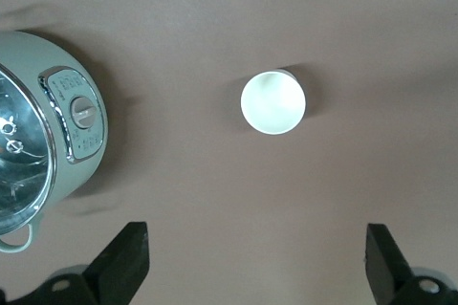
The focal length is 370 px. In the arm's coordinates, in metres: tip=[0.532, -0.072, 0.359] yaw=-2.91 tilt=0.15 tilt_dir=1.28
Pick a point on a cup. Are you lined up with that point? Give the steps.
Cup: pixel (273, 95)
Spot straight below the gripper: (291, 94)
Offset right in the picture ≈ -0.025 m
Offset up in the picture ≈ -0.001 m
Picture right, in the arm's axes = (cos(yaw), sin(yaw)) = (cos(-2.91), sin(-2.91)) = (-0.973, -0.230)
Picture up, in the arm's axes = (-sin(yaw), cos(yaw)) = (0.230, -0.973)
Move = offset right · picture right + offset up · picture up = -0.025 · (-0.973, -0.230) + (-0.001) · (0.230, -0.973) = (0.024, 0.007) m
Target = tip + move = (0.532, -0.072) + (0.024, 0.007) = (0.556, -0.065) m
Length of the move = √(0.024² + 0.007²) = 0.025 m
Lined up (within 0.02 m)? 0.025 ≥ 0.02, so no
